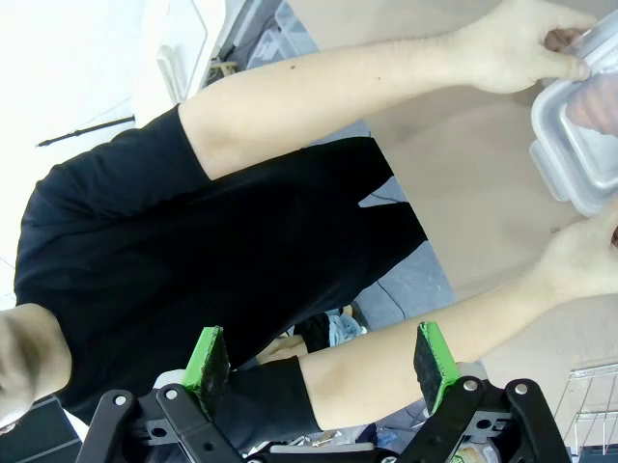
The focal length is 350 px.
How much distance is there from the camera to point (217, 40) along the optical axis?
780mm

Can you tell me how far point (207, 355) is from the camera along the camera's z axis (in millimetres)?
112

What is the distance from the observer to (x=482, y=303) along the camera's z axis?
28.6 cm

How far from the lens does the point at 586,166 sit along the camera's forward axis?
0.934 ft

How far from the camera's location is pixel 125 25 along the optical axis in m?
1.695

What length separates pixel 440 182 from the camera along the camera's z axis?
44.9 centimetres

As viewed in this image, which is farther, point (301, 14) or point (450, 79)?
point (301, 14)

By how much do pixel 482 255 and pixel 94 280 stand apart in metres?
0.486

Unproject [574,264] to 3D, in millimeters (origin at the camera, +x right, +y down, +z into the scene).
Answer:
(223, 27, 235)

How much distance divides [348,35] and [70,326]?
54.0 cm

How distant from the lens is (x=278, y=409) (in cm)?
33.1

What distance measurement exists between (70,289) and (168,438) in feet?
1.086

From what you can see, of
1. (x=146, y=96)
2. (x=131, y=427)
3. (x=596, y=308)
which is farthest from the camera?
(x=146, y=96)

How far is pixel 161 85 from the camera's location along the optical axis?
1125 millimetres

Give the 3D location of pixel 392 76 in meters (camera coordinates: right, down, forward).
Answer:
(0.068, -0.129, 0.263)

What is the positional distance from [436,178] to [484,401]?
1.322 feet

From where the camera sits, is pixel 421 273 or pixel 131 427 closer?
pixel 131 427

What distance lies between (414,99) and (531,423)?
0.435 m

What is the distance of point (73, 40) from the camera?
1532 millimetres

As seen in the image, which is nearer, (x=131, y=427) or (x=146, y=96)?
(x=131, y=427)

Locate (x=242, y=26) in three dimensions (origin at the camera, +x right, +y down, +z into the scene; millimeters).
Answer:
(-425, -1320, 1938)

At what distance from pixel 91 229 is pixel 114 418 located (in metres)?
0.340

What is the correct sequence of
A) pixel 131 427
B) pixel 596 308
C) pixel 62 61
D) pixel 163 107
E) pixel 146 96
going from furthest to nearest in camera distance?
pixel 62 61, pixel 146 96, pixel 163 107, pixel 596 308, pixel 131 427
